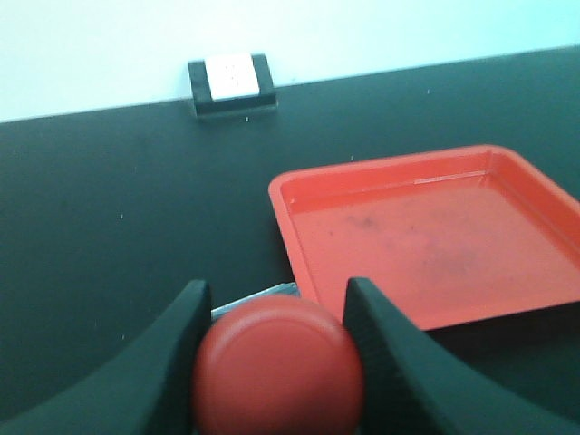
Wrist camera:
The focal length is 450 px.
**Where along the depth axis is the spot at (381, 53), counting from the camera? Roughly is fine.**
Close to 92 cm.

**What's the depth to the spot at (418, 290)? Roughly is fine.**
Somewhere near 44 cm.

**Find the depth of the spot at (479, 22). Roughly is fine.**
Its depth is about 93 cm.

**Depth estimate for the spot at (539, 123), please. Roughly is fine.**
The camera is 73 cm from the spot at (539, 123).

